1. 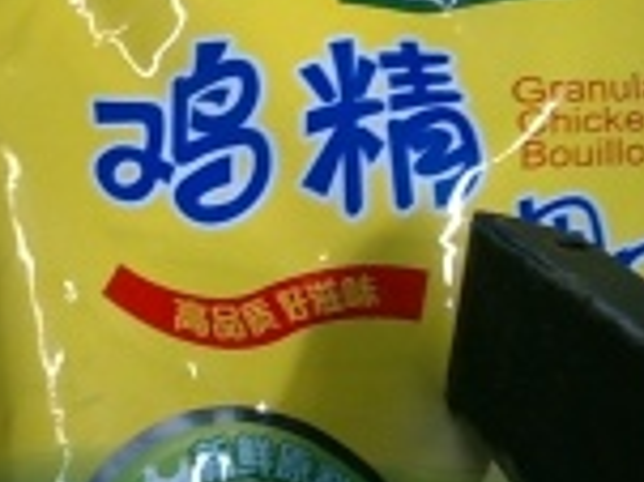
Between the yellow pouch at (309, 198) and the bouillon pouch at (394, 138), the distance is 0.013m.
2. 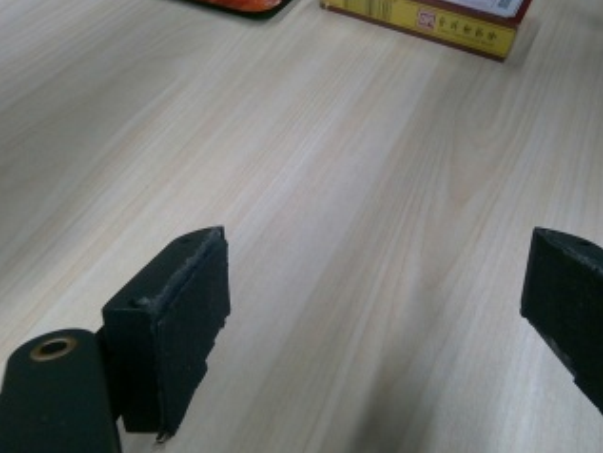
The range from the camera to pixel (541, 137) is 0.191m.
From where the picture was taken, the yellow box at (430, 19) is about 0.228m away.
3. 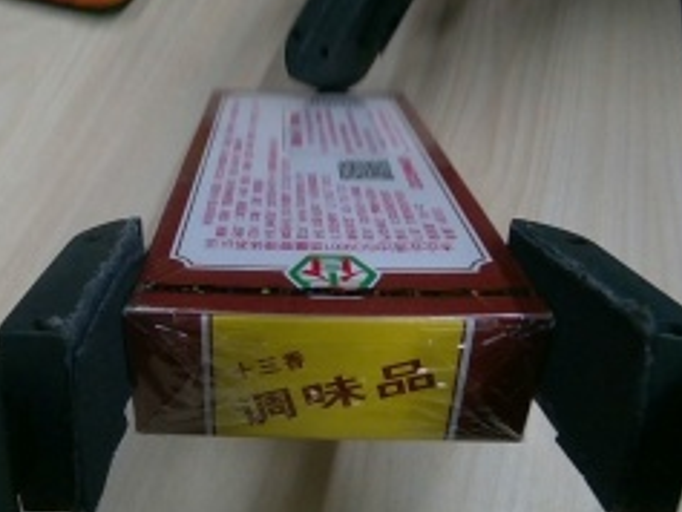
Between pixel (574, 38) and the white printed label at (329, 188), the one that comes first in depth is the white printed label at (329, 188).
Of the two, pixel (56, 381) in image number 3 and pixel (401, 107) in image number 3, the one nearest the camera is pixel (56, 381) in image number 3.
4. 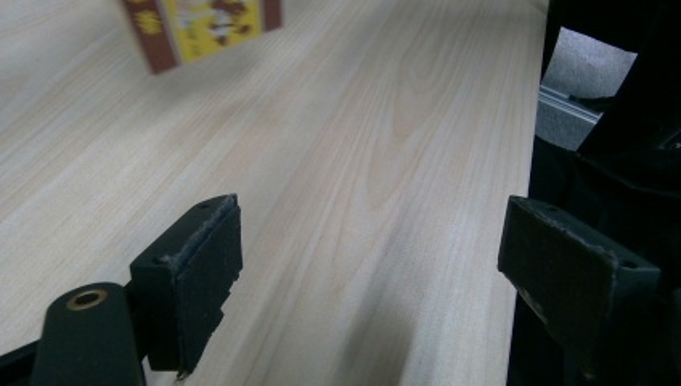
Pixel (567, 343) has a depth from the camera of 0.070m.
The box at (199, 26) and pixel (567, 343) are 0.155m apart.
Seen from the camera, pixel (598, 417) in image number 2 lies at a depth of 0.124m.
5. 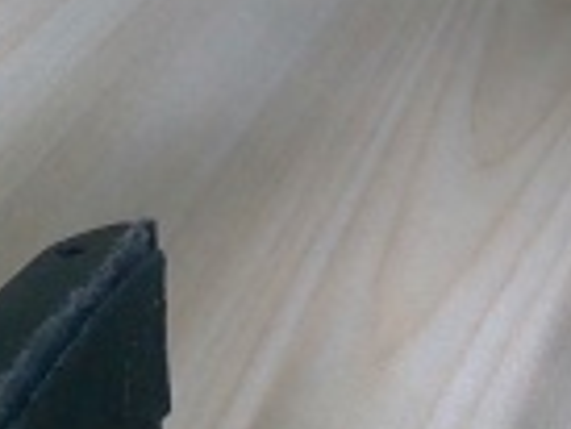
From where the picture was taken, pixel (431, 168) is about 0.155m away.
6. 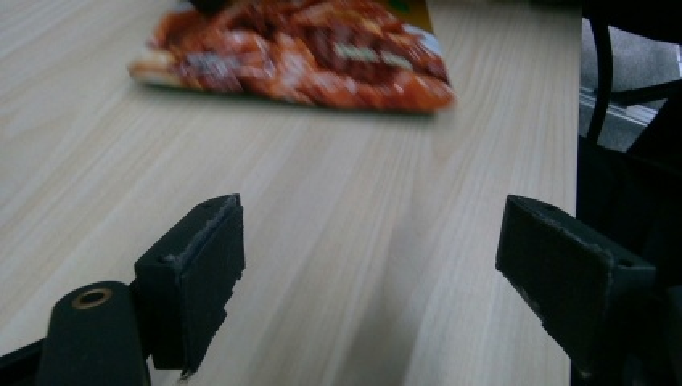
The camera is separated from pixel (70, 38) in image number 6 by 0.188m.
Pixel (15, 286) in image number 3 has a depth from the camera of 0.165m.
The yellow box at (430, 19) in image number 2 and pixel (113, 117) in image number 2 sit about 0.179m from each other.
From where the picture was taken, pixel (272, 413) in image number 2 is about 0.133m away.
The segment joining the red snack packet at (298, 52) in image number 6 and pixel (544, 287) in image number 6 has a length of 0.156m.
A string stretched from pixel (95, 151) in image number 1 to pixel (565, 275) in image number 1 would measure 0.049m.
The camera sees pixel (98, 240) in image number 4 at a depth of 0.128m.
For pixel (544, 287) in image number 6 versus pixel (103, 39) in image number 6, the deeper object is pixel (103, 39) in image number 6.
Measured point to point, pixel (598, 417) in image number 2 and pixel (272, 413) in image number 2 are 0.105m apart.
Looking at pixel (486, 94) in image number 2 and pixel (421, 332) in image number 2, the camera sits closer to pixel (421, 332) in image number 2.
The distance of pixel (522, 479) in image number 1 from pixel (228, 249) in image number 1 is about 0.036m.
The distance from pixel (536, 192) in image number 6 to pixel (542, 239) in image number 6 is 0.104m.
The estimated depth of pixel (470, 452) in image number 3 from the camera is 0.158m.
